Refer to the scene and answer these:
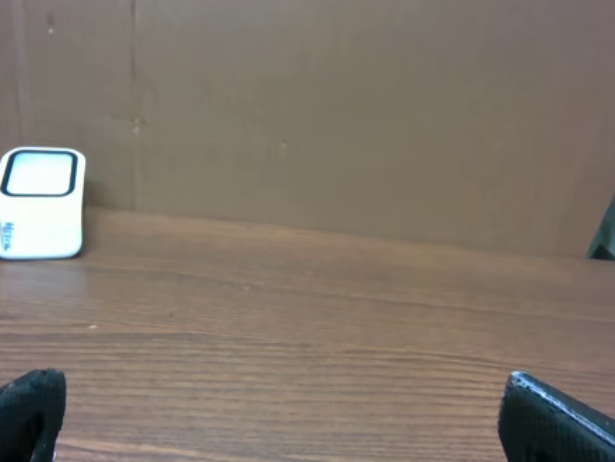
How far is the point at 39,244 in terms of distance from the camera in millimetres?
467

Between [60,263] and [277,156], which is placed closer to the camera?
[60,263]

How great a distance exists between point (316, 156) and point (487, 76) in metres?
0.242

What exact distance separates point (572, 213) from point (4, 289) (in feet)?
2.418

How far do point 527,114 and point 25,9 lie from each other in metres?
0.653

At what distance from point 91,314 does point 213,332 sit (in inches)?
4.48

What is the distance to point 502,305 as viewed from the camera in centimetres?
53.8

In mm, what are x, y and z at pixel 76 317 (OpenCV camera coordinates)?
(-210, 78, 397)

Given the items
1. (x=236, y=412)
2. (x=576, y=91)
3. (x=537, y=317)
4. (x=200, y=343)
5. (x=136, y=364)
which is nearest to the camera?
(x=236, y=412)

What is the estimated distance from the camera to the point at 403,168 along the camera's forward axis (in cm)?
64.3

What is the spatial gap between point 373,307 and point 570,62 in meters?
0.416

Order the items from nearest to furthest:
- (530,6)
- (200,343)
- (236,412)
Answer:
(236,412), (200,343), (530,6)

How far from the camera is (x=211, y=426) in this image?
31.5 centimetres

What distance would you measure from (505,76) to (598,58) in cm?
11.9

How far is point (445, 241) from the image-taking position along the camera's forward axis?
0.692 meters

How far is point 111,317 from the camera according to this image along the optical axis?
40.5 cm

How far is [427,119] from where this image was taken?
61.7 centimetres

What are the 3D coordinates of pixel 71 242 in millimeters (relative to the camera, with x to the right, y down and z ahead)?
(-258, 13, 479)

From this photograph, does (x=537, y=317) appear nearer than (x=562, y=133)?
Yes

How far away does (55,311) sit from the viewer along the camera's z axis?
39.9cm

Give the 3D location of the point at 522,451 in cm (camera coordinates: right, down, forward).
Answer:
(4.1, 4.2, 8.9)

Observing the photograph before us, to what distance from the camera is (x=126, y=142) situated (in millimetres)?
597
